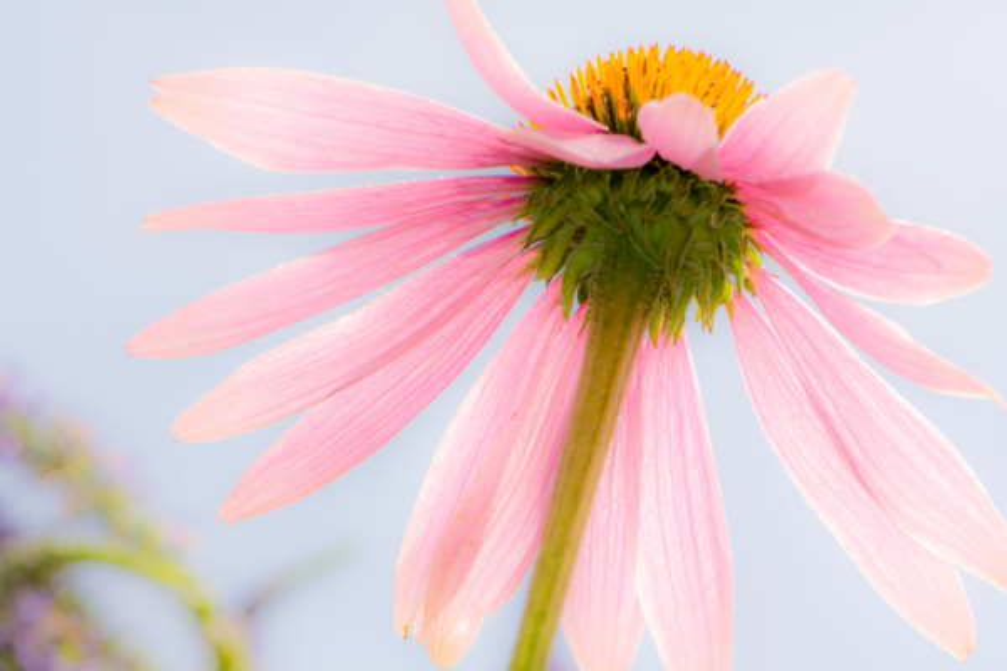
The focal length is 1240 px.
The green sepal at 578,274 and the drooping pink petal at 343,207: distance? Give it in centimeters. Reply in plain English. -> A straight line from the green sepal at 578,274 to the drooping pink petal at 343,207 would be 2.7 centimeters long.
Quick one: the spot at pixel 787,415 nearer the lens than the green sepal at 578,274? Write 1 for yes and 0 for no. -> 0
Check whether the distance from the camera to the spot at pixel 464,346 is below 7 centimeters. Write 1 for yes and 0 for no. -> 0
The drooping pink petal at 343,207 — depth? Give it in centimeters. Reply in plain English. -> The estimated depth of the drooping pink petal at 343,207 from the camera is 13.5 centimeters.
